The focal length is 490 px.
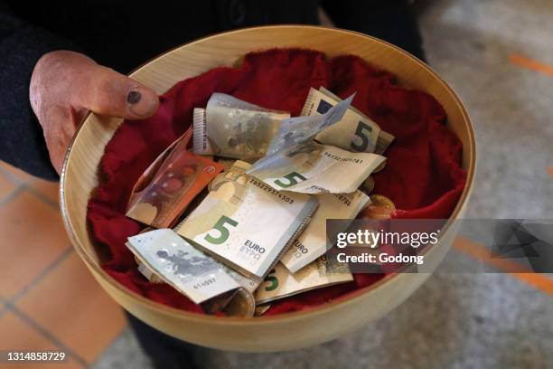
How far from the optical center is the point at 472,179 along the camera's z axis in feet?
1.39

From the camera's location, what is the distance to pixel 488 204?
115 cm

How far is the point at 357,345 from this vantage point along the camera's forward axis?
969 millimetres

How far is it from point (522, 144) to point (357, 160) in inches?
37.5

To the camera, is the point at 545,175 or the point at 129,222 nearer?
the point at 129,222

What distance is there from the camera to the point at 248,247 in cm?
46

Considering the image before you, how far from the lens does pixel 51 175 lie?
0.60 metres

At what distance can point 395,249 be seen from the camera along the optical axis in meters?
0.43

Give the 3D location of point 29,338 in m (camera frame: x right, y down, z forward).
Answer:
(-0.52, 0.32, 1.03)

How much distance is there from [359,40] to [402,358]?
65 centimetres

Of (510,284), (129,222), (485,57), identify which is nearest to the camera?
(129,222)

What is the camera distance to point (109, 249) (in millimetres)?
463

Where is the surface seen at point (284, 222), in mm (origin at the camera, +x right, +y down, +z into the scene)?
(7, 37, 476)

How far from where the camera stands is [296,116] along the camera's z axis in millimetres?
577

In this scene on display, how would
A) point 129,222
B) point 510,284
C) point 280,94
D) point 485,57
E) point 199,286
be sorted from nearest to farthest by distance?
point 199,286 < point 129,222 < point 280,94 < point 510,284 < point 485,57

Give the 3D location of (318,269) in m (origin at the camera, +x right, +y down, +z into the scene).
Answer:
(0.04, 0.08, 0.44)

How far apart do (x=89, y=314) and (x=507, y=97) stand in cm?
122

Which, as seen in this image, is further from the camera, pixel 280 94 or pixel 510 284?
pixel 510 284

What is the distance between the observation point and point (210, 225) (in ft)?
1.58

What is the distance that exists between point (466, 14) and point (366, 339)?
1.22 m

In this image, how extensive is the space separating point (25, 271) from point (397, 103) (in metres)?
0.99

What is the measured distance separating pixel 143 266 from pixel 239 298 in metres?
0.10

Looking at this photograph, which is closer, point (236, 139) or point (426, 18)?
point (236, 139)
